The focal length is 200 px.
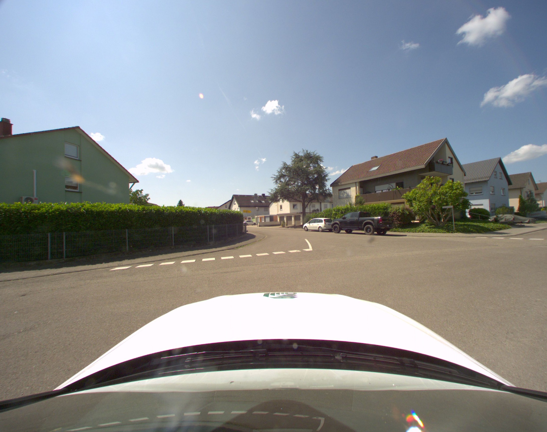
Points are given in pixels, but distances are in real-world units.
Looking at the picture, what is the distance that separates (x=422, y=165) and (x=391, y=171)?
11.1ft

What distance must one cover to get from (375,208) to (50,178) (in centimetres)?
2787

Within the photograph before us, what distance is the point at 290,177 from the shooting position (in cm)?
3559

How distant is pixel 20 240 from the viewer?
811 centimetres

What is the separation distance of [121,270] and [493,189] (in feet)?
161

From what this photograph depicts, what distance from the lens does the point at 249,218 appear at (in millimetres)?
63687

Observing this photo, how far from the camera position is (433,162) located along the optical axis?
22.5 metres

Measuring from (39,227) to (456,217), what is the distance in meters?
31.2

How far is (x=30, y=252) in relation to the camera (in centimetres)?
824

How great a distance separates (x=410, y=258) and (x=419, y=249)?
2.34 meters

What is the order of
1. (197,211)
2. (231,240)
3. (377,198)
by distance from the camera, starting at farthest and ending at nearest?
(377,198) → (231,240) → (197,211)

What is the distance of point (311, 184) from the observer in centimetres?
3302

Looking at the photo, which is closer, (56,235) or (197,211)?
(56,235)

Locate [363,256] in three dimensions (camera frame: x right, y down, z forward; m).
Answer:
(3.10, 1.50, 7.41)

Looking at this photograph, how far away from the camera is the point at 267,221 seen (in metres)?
52.7

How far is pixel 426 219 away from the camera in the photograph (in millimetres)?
20293

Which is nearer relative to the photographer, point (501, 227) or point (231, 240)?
point (231, 240)

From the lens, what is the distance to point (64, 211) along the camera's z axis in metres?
8.67

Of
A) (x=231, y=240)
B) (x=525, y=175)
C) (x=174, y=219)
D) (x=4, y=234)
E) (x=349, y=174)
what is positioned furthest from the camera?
(x=525, y=175)

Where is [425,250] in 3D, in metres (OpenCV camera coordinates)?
(5.87, 1.41, 8.09)

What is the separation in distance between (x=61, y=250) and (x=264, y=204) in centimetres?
6563

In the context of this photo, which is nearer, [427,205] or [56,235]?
[56,235]

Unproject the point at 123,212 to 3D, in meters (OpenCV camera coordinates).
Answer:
(-7.66, -0.11, 10.22)
